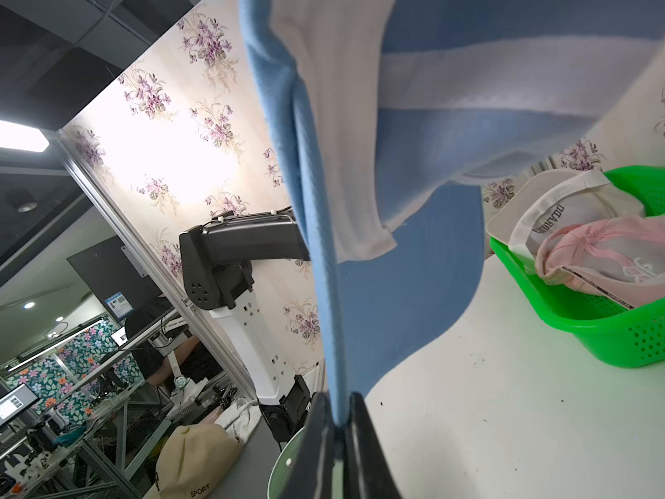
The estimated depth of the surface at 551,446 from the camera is 0.326m.
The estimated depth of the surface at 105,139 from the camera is 0.775m.
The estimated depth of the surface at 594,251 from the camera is 0.479m.
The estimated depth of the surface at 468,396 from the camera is 0.450m.
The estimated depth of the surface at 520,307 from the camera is 0.536m.
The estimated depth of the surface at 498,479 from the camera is 0.333m.
